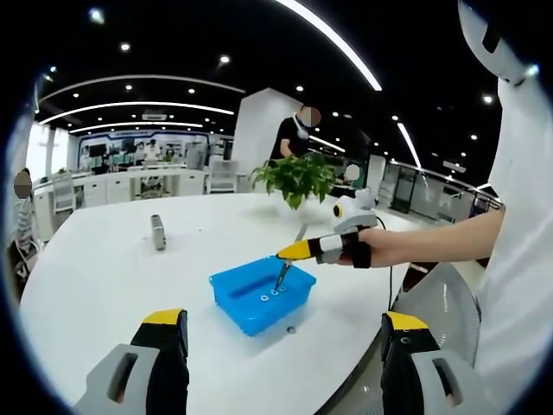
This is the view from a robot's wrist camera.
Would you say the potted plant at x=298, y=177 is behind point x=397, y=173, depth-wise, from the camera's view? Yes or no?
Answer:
no
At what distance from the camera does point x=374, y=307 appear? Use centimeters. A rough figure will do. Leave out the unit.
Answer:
34
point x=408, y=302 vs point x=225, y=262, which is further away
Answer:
point x=225, y=262
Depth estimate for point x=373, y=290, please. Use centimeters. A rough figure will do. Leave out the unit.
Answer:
40
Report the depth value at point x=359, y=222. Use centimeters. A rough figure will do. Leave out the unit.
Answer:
29
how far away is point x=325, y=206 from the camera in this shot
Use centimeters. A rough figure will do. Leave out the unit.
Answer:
134
